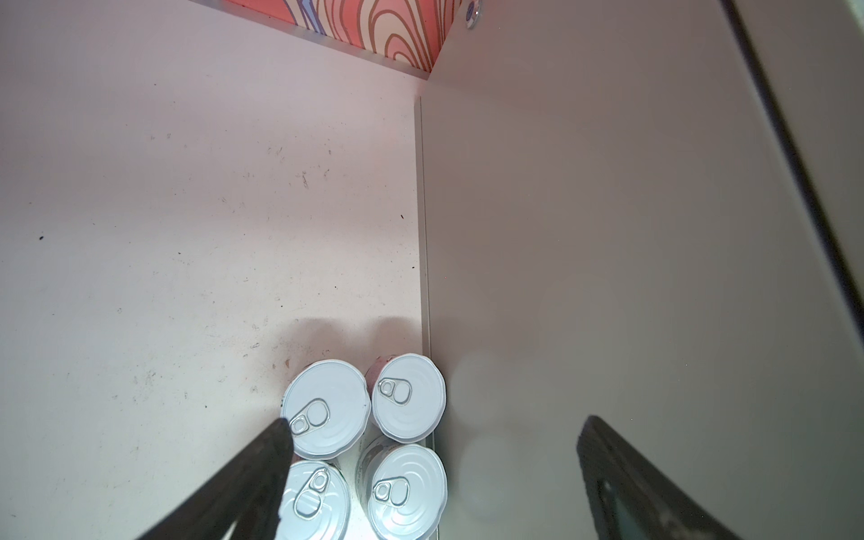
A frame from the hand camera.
lateral move to align with the lid at x=325, y=402 (m; use signs: + is right): -0.09
the lid at x=325, y=402 depth along approach from fingertips (m): 0.12
